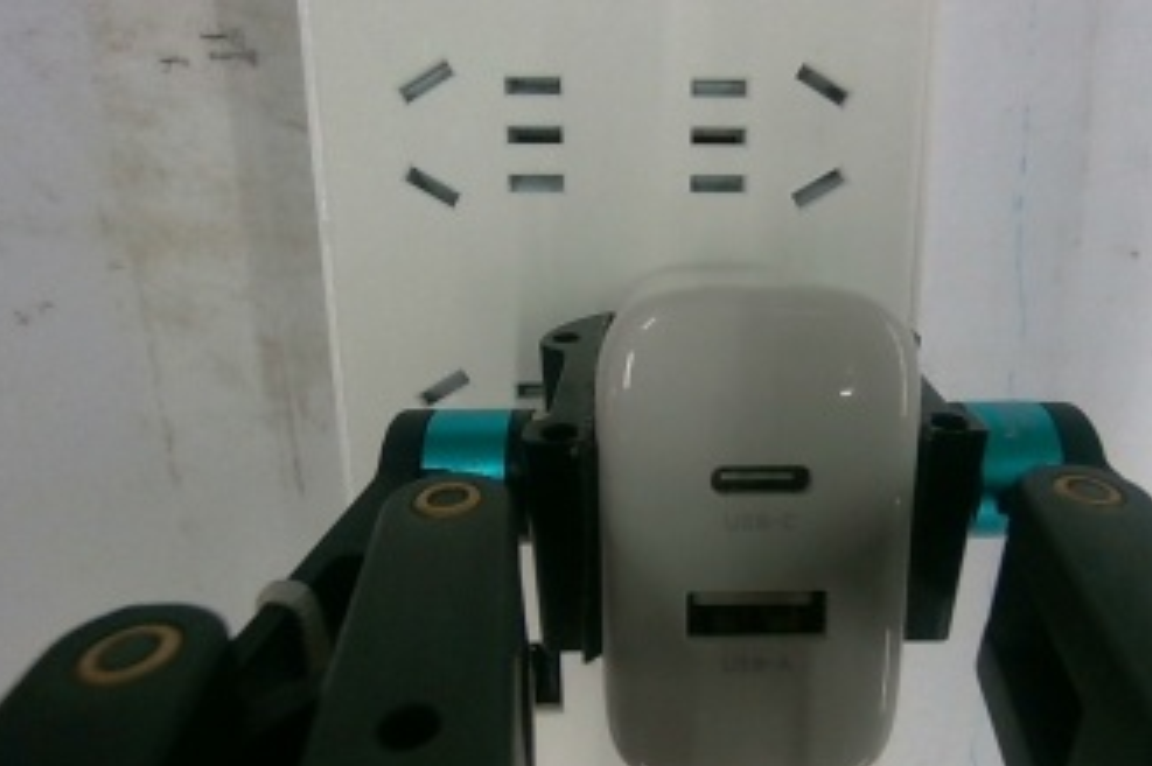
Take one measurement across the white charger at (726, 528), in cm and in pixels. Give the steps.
Real size ≈ 3.4 cm
Edges: (604, 528), (908, 528)
Apparent size = 908 - 604 = 304 px
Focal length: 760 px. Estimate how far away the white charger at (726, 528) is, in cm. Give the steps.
Depth = focal length × real size / apparent size = 760 × 3.4 / 304 = 8.5 cm
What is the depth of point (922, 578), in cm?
9.1
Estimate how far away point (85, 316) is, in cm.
13.5
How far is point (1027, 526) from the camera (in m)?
0.07
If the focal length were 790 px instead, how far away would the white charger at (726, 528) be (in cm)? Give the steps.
Depth = focal length × real size / apparent size = 790 × 3.4 / 304 = 8.8 cm
